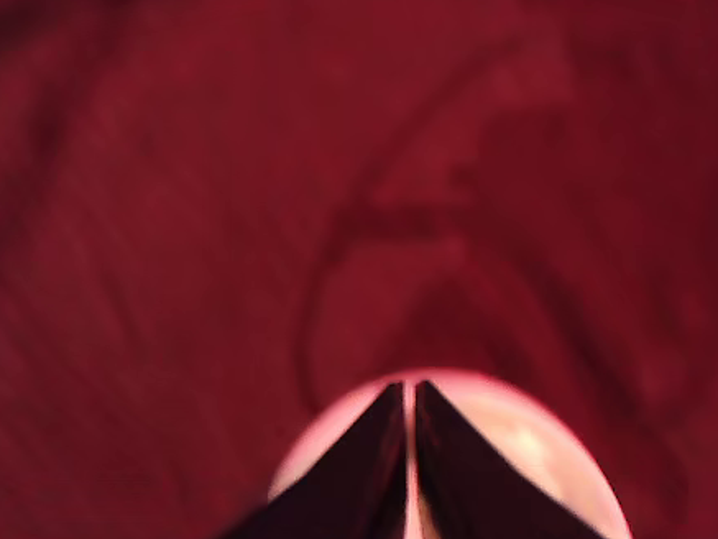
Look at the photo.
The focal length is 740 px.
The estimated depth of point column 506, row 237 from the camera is 265 mm.
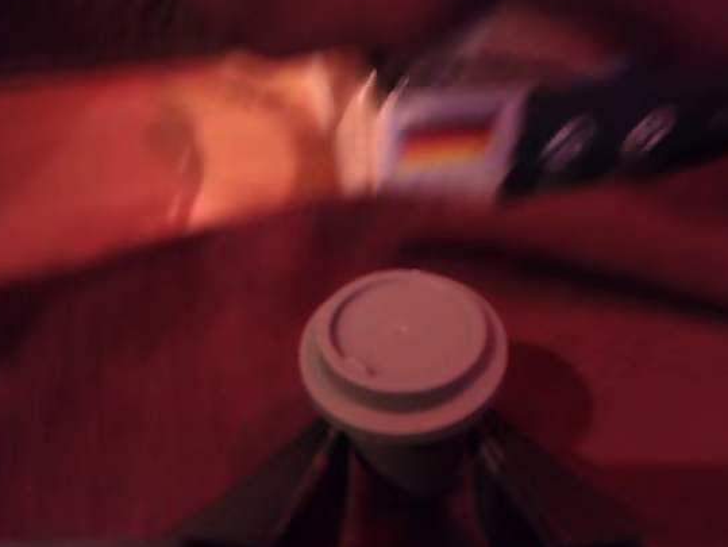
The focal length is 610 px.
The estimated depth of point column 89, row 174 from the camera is 222 mm.
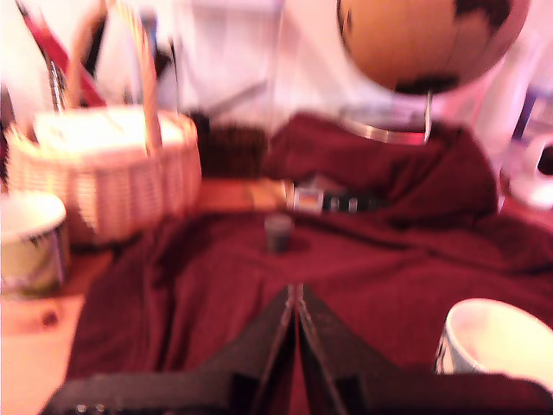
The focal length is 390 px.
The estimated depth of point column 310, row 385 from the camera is 99 mm.
